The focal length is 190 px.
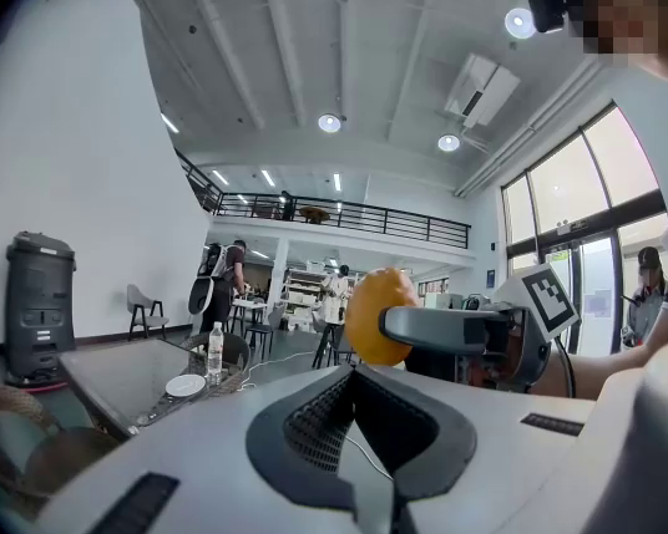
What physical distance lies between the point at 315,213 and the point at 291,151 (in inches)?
87.33

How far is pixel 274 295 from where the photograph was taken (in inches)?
169.38

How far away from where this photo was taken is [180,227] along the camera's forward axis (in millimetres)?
2488

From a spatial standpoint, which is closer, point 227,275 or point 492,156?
point 227,275

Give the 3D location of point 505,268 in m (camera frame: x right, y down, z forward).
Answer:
(3.792, -0.008, 3.243)

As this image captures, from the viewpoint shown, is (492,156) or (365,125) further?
(365,125)

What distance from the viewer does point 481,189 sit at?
4024 mm

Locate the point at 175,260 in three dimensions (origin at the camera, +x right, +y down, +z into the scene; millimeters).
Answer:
(-2498, -118, 2517)

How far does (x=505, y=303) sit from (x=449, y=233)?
546.9cm

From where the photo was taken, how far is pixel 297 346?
320.0cm

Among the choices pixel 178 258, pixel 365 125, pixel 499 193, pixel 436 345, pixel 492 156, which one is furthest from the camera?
pixel 365 125

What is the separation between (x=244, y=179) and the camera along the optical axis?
7.004 metres

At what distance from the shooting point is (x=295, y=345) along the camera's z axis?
3276mm

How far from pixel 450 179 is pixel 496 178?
146.8 centimetres

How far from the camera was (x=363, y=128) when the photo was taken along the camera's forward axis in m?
4.693

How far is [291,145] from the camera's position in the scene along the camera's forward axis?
5212 millimetres

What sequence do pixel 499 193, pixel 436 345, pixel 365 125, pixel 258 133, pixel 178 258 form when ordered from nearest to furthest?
1. pixel 436 345
2. pixel 178 258
3. pixel 499 193
4. pixel 365 125
5. pixel 258 133

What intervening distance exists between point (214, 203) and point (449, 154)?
6977mm

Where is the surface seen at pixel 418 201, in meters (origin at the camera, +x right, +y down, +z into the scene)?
(2.388, -1.928, 4.954)

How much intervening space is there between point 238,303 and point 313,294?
2.238 meters

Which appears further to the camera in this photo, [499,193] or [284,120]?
[284,120]

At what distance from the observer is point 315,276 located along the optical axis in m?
4.704

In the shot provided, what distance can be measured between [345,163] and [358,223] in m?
1.898
